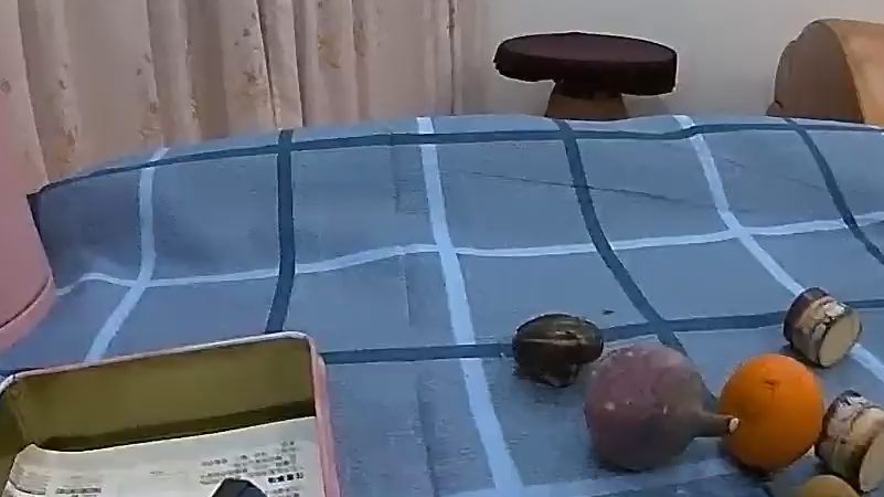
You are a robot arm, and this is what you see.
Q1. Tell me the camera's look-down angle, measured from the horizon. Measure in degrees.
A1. 26 degrees

